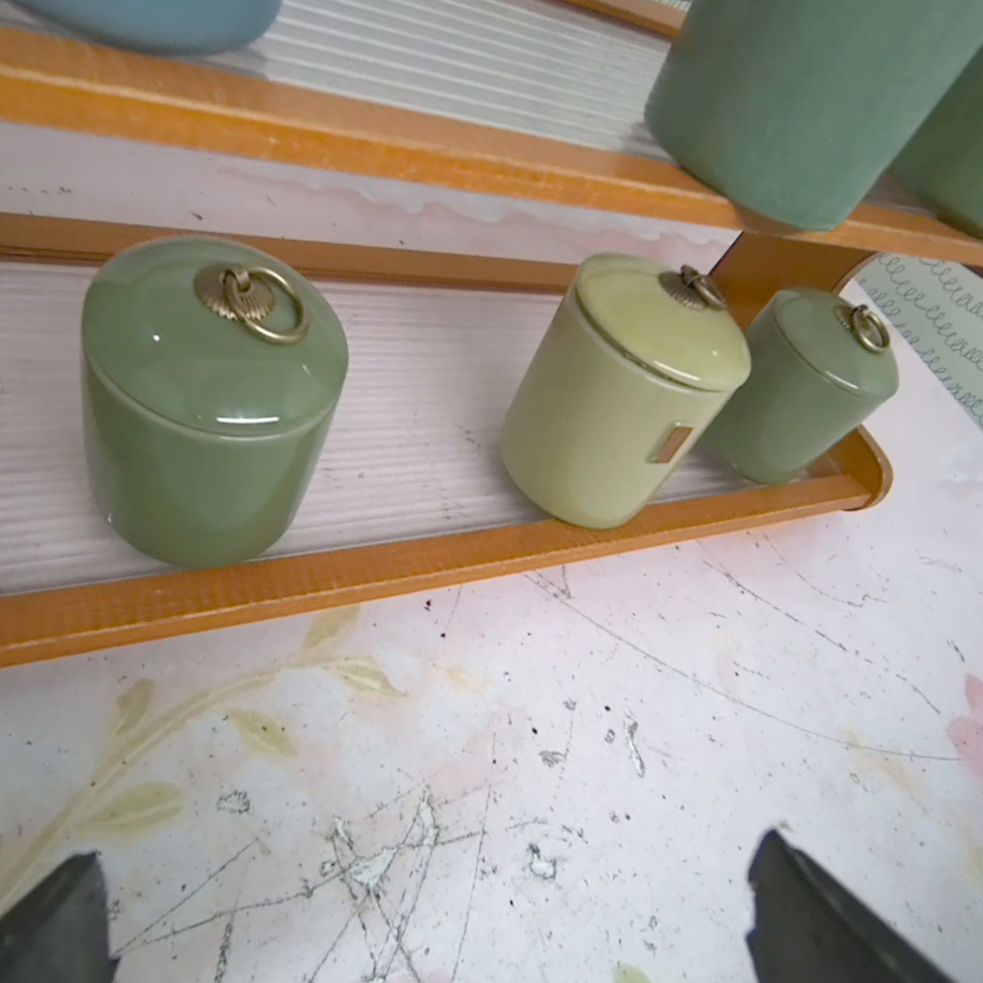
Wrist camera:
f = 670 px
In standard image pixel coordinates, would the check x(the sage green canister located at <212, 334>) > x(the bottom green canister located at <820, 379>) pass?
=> no
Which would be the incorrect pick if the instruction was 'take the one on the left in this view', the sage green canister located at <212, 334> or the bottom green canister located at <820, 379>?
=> the bottom green canister
